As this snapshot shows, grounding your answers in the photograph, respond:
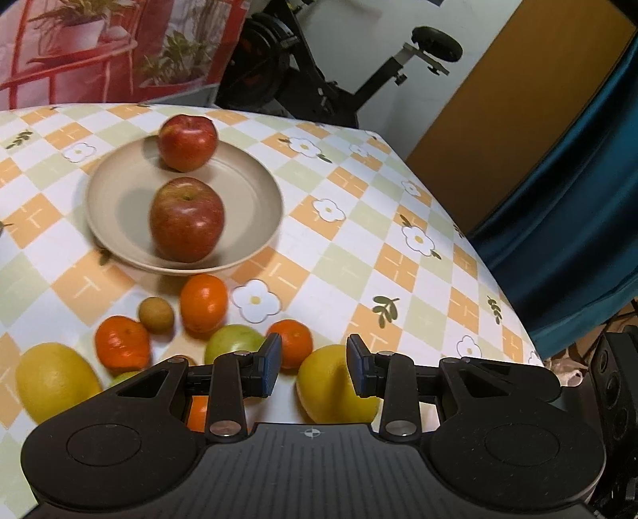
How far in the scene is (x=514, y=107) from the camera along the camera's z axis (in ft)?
1.92

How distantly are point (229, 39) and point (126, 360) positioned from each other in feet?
4.18

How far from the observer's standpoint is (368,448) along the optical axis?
5.5cm

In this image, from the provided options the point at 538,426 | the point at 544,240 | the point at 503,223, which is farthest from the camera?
the point at 503,223

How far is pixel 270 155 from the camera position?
383mm

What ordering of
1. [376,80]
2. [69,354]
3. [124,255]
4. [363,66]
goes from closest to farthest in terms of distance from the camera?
[69,354] < [124,255] < [376,80] < [363,66]

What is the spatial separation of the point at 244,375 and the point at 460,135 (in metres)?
0.87

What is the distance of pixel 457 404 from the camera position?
0.07 meters

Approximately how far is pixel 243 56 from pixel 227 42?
6.00 inches

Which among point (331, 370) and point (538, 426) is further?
point (331, 370)

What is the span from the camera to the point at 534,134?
1.948 feet

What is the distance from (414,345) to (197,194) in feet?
0.81

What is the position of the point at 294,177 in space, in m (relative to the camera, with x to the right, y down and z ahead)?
(-0.024, -0.119, 0.372)

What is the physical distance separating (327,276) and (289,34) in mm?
1191

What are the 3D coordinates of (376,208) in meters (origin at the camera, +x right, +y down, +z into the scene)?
(0.089, -0.087, 0.407)

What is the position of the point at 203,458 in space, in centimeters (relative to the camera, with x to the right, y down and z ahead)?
(-2.3, 3.9, 5.0)

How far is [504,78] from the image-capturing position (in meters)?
0.55

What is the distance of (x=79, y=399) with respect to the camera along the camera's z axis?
0.361 feet

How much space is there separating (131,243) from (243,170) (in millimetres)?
155

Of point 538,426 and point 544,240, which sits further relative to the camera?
point 544,240

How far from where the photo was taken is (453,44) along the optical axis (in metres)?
0.70

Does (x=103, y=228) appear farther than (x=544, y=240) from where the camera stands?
No

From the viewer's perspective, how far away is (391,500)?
0.132 ft
